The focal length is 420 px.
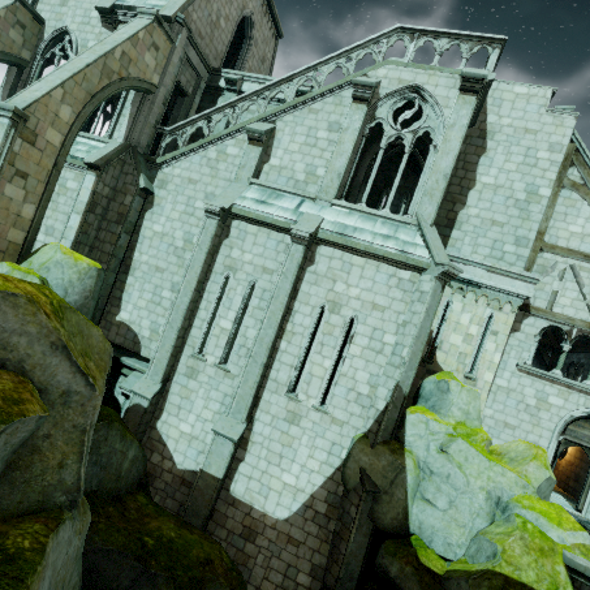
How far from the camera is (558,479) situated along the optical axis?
64.3 ft

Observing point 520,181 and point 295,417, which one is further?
point 520,181

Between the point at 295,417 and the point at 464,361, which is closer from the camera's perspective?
the point at 295,417

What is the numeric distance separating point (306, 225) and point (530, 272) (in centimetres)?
869

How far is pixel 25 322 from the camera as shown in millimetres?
6068

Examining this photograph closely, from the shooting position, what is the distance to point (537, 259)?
16248 millimetres

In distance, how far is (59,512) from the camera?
19.7 feet

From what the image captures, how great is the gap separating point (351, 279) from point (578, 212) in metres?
9.35

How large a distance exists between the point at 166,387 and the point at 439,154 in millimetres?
11743

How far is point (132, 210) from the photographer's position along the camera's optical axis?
1561 cm

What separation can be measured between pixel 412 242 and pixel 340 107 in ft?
19.1

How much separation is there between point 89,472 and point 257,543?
5473 mm

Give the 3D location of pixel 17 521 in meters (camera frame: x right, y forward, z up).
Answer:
(-3.90, 5.45, -3.19)

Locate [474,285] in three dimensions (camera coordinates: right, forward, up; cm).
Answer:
(628, 1551, 30)

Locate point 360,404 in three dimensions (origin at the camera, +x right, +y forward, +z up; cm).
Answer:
(188, 1259, -327)

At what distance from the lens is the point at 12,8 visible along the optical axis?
16293mm

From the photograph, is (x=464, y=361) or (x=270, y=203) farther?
(x=464, y=361)

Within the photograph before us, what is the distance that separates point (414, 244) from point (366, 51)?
24.4 feet

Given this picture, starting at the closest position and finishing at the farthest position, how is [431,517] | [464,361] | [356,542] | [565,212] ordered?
[431,517] < [356,542] < [464,361] < [565,212]

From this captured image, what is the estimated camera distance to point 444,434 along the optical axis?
38.9 ft

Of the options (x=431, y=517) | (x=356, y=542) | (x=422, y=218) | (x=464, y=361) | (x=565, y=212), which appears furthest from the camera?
(x=565, y=212)

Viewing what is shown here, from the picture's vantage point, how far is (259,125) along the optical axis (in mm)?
15069

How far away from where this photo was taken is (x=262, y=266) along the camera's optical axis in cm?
1379
